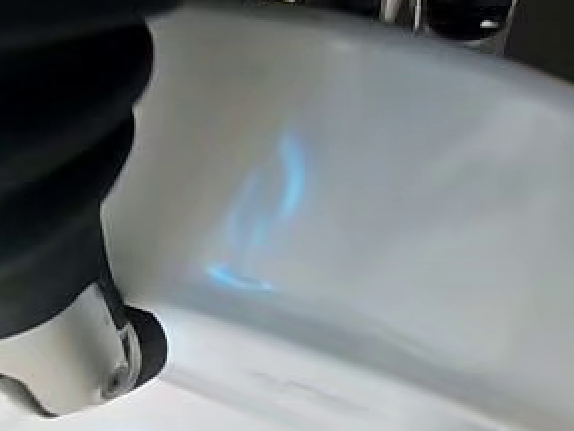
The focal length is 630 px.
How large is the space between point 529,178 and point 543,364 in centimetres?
2.5

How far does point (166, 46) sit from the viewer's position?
0.272 feet

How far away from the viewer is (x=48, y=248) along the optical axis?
63 mm

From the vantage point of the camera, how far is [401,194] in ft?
0.26

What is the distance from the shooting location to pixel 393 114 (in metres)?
0.08

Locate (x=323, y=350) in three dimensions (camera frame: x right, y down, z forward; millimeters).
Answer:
(5, 19, 85)

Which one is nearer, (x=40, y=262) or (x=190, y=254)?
(x=40, y=262)

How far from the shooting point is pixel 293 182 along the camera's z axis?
3.17 inches

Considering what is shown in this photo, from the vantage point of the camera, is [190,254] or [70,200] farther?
[190,254]

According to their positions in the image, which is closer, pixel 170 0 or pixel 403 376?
pixel 170 0

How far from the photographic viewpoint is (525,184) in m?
0.08

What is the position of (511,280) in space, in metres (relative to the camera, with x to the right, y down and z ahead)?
(0.028, 0.008, 0.080)

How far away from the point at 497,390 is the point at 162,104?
0.06 metres

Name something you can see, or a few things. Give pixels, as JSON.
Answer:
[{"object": "dish", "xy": [505, 332]}]

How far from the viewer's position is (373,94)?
0.08 m

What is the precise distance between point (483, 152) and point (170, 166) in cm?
4.1

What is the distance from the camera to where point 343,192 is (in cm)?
7.9
